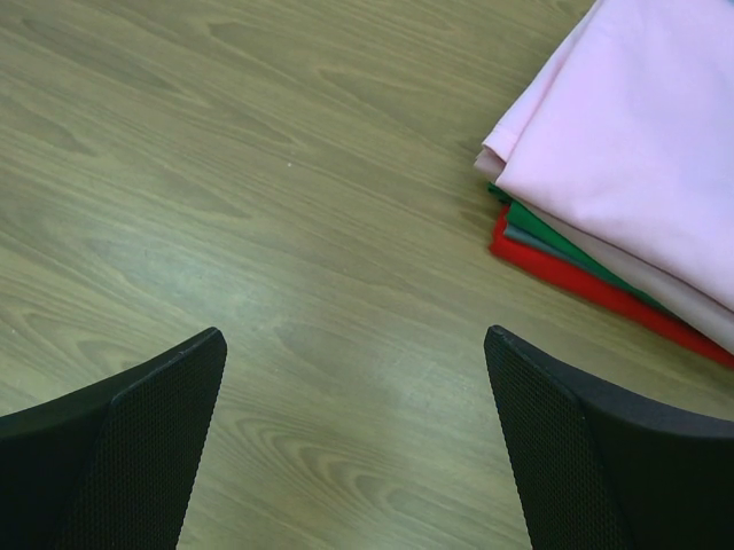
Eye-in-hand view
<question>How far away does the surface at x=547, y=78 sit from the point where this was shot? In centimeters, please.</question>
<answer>29.9 cm</answer>
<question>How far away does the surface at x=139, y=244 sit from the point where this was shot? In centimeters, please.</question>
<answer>33.5 cm</answer>
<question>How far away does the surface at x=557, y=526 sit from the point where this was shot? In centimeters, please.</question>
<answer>9.3 cm</answer>
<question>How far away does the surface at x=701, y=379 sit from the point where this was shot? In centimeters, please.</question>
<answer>32.9 cm</answer>
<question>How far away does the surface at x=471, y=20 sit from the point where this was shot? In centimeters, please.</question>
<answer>40.7 cm</answer>
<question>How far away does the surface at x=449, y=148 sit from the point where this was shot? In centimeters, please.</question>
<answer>37.0 cm</answer>
